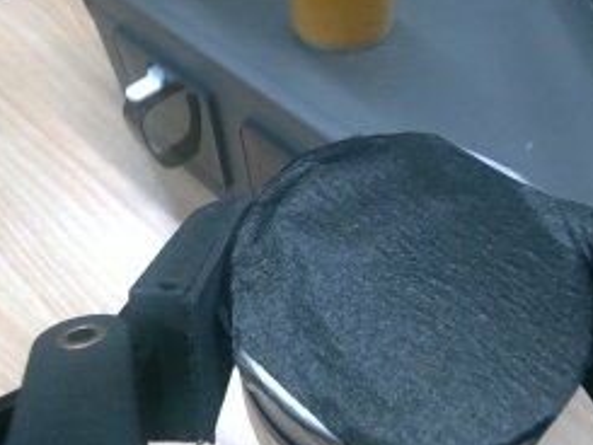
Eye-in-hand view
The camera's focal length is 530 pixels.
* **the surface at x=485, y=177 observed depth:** 8 centimeters
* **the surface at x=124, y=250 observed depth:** 36 centimeters
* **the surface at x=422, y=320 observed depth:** 7 centimeters
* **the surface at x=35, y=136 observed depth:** 42 centimeters
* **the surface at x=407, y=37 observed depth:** 28 centimeters
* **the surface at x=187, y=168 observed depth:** 38 centimeters
